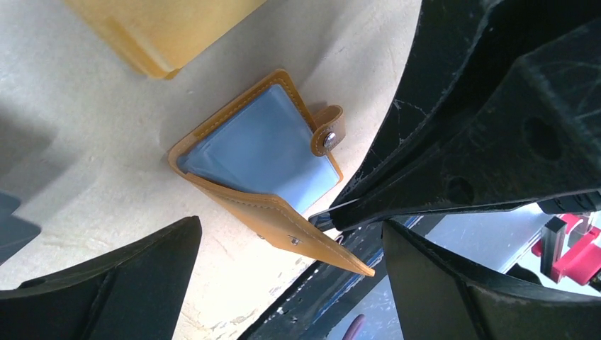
What's the camera depth reading for point [424, 129]?
[A] 15.8 cm [B] 8.5 cm
Answer: B
What's the camera depth reading for point [254, 98]?
[A] 80.2 cm [B] 27.6 cm [C] 47.1 cm [D] 16.2 cm
Answer: D
What's the camera depth reading for point [49, 95]?
[A] 11.8 cm [B] 23.8 cm
Answer: A
What's the camera depth reading for point [213, 140]?
[A] 31.5 cm [B] 16.0 cm [C] 22.5 cm
Answer: B
